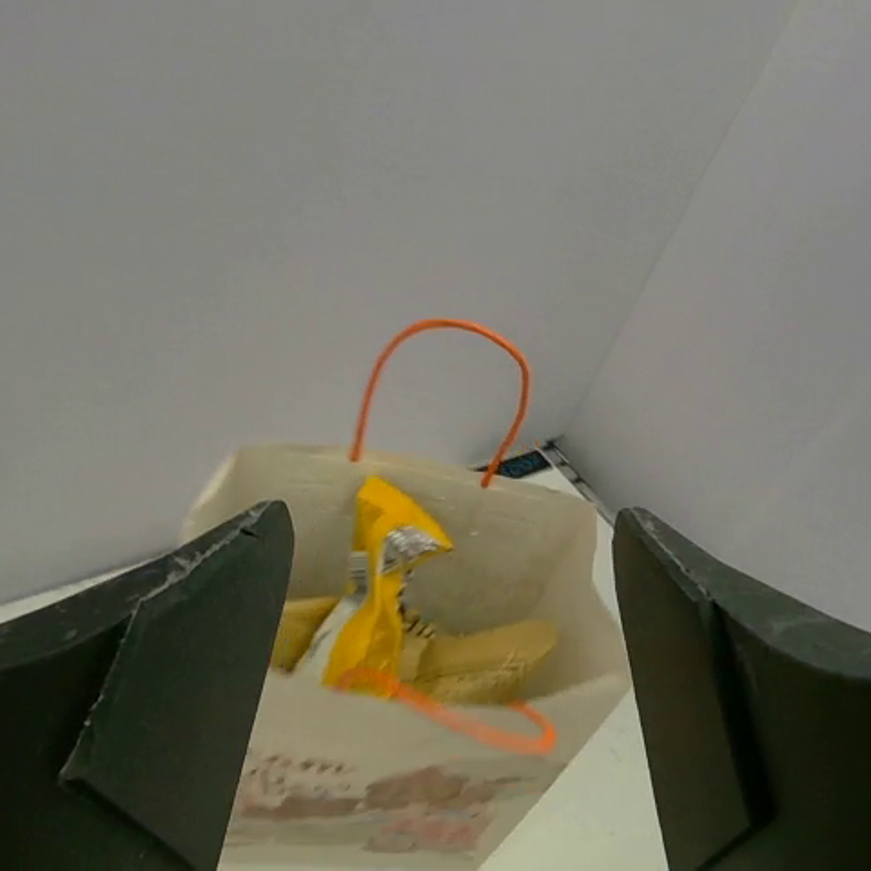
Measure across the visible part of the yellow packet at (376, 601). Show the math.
Real size ≈ 8.9 cm
Edge pixels: (354, 668), (411, 501)
Size in the image = √((411 − 354)² + (668 − 501)²) = 176 px
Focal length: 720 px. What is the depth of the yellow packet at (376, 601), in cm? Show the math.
Distance from the camera = focal length × real size ÷ size in the image = 720 × 8.9 ÷ 176 = 36.4 cm
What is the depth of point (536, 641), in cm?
37.0
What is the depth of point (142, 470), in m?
0.538
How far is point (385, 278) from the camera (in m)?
0.546
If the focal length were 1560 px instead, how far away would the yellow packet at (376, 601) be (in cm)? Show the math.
Distance from the camera = focal length × real size ÷ size in the image = 1560 × 8.9 ÷ 176 = 78.9 cm
